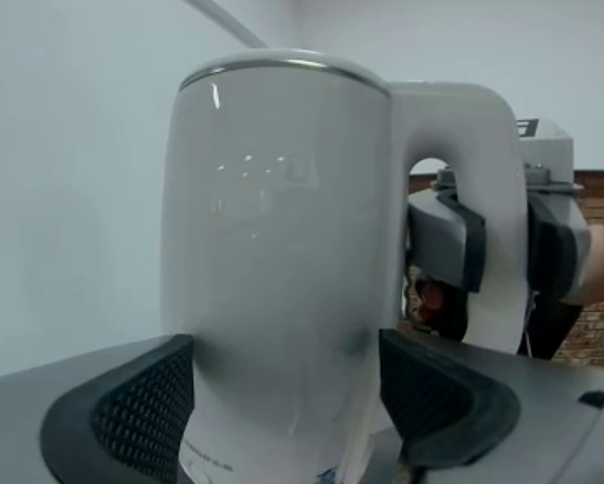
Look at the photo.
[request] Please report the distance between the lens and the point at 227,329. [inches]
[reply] 3.4
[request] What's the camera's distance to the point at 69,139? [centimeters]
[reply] 48.2
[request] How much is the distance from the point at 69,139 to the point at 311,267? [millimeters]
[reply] 788
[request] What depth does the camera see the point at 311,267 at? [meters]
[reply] 0.084
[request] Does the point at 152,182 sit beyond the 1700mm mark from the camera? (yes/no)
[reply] no
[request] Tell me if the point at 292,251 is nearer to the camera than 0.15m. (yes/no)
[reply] yes
